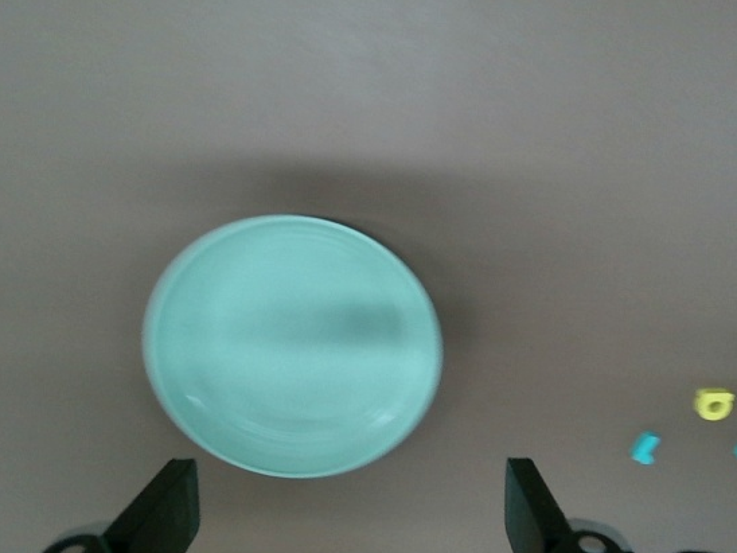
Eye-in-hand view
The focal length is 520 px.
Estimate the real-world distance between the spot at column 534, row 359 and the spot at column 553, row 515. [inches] About 11 inches
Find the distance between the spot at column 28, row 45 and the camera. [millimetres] About 319 millimetres
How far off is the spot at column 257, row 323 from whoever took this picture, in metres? About 0.37 metres
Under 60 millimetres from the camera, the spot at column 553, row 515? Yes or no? No
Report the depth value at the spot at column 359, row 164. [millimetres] About 346 millimetres
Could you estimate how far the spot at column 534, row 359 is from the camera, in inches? About 15 inches
